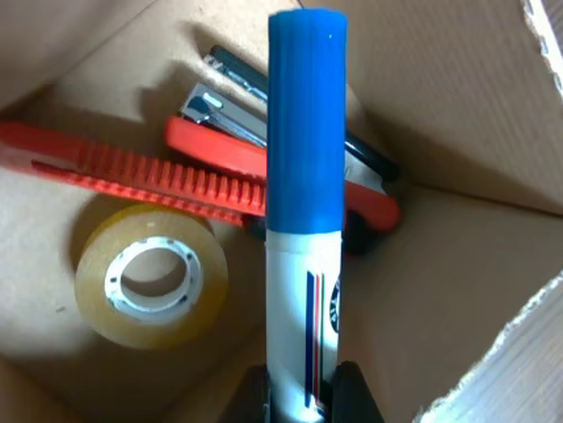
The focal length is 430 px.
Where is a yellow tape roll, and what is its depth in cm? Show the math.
Pixel: (141, 321)
Opposite edges: (83, 255), (222, 302)
Apparent size = √((222 − 83)² + (302 − 255)²) = 147 px
Real size ≈ 5.6 cm
Distance = focal length × real size ÷ apparent size = 430 × 5.6 ÷ 147 = 16.4 cm
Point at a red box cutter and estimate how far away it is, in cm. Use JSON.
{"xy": [219, 192], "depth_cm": 15.4}
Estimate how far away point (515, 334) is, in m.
0.267
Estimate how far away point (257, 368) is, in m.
0.091
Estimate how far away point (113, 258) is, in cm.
15.8
